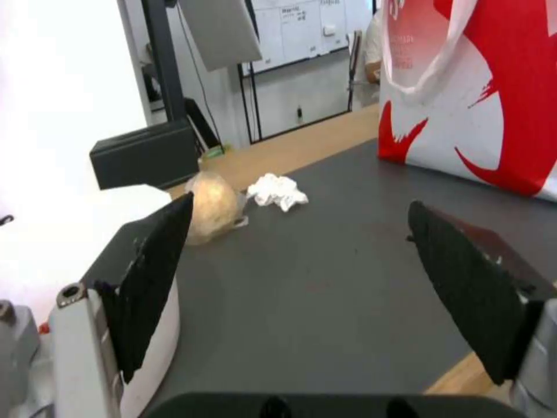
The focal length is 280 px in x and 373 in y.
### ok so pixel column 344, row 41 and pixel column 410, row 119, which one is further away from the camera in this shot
pixel column 344, row 41

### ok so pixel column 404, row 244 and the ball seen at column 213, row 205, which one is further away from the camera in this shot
the ball seen at column 213, row 205

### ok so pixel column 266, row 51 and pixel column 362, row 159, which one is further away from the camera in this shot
pixel column 266, row 51

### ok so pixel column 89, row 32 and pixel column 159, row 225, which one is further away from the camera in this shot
pixel column 89, row 32

